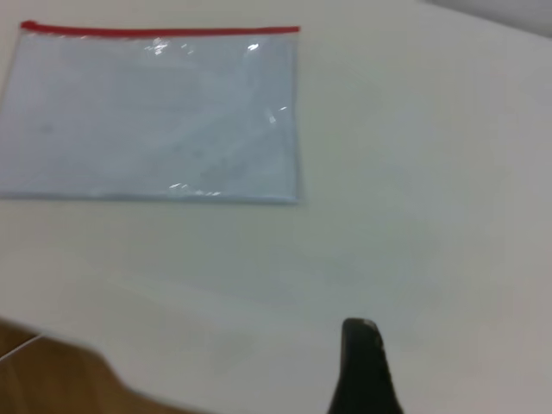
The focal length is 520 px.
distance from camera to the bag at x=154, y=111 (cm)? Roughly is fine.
The camera is 57 cm from the bag at x=154, y=111.
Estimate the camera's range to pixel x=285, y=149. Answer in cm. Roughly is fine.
Roughly 57 cm from the viewpoint.
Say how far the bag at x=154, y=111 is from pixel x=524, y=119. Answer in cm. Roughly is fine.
43 cm
